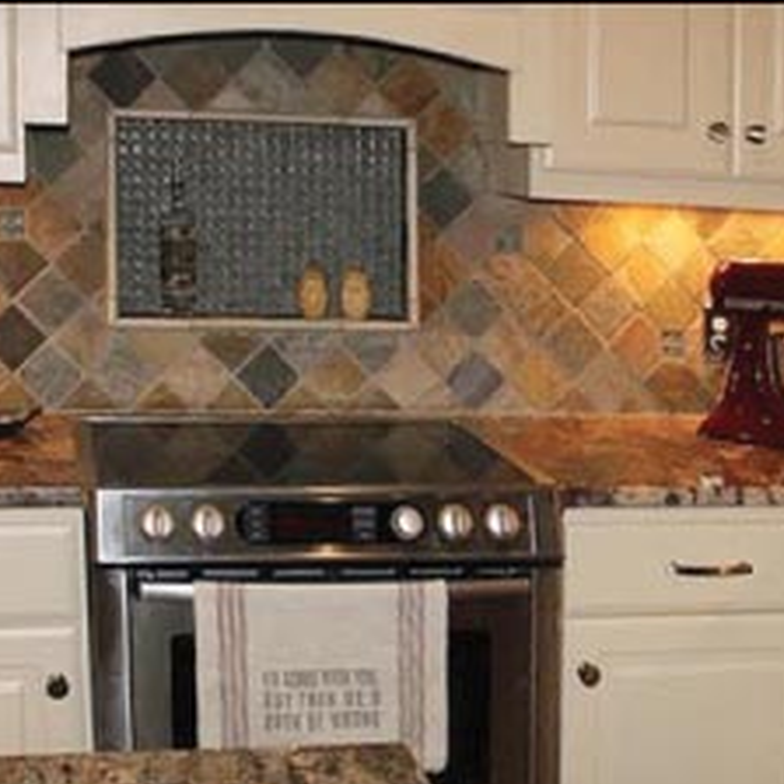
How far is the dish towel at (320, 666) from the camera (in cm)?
270.9
